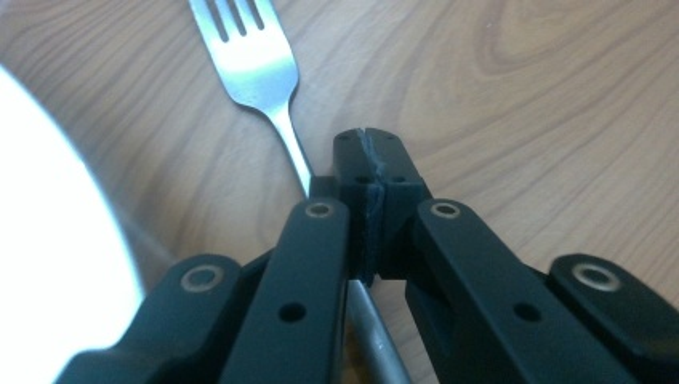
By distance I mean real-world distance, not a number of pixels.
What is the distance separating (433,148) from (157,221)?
89 millimetres

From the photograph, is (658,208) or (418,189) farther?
(658,208)

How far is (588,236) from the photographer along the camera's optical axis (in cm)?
12.1

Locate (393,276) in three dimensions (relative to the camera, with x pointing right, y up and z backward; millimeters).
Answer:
(14, -21, -89)

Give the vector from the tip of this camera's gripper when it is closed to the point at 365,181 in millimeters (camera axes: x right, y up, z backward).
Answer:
(2, -2, 24)

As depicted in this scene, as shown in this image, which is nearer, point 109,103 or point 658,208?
point 109,103

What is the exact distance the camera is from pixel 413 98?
4.53 inches

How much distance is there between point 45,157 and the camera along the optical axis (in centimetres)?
7.2

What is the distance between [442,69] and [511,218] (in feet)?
0.182

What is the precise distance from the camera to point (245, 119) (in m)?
0.107

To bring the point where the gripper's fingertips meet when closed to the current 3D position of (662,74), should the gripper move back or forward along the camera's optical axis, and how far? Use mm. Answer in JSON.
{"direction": "forward", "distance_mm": 21}

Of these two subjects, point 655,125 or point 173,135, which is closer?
point 173,135

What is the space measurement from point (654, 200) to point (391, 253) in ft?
0.360

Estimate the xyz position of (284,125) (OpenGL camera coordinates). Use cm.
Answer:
(-1.7, 2.1, -10.7)

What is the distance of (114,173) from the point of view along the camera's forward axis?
0.101 metres

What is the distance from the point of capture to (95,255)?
74 mm

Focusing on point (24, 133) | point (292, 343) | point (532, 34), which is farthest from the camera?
point (532, 34)

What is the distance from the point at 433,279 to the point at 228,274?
0.045m

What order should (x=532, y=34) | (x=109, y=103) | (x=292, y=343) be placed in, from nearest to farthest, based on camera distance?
1. (x=292, y=343)
2. (x=109, y=103)
3. (x=532, y=34)

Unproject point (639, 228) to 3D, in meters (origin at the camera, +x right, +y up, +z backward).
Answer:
(0.108, -0.013, -0.125)

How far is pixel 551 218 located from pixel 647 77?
0.066 meters

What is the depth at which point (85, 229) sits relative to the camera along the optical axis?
73 millimetres

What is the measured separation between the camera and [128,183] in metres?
0.101

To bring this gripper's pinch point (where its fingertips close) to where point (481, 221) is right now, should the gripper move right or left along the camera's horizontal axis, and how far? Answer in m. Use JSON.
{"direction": "right", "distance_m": 0.026}

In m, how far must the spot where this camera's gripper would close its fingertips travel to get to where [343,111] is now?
0.022

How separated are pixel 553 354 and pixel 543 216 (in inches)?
3.34

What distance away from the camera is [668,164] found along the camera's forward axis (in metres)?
0.127
